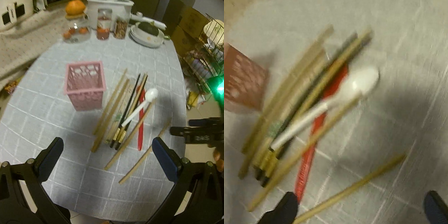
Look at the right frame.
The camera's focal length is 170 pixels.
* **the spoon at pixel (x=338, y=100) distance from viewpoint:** 20.9 cm
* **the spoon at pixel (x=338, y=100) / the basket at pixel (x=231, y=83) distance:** 13.7 cm
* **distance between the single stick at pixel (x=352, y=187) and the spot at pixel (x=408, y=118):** 9.8 cm
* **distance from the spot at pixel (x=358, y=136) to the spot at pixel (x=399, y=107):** 5.7 cm
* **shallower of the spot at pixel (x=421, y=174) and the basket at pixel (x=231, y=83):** The spot at pixel (x=421, y=174)
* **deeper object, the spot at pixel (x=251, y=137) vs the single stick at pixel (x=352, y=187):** The spot at pixel (x=251, y=137)
